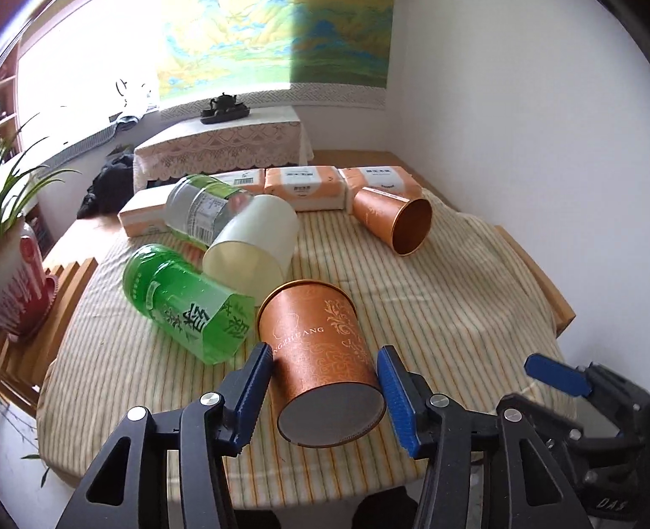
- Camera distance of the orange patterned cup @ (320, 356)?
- I'd estimate 111 millimetres.
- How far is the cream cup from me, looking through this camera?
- I'd say 193 millimetres.
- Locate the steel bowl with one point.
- The camera can't see the steel bowl from here.
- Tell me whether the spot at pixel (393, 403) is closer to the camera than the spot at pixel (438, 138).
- Yes
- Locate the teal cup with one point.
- I can't answer that: there isn't a teal cup in the photo.
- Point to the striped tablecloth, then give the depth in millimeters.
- (451, 313), 240 millimetres
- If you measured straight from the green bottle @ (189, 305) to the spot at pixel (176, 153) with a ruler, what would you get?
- My estimate is 991 millimetres.
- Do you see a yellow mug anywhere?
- No
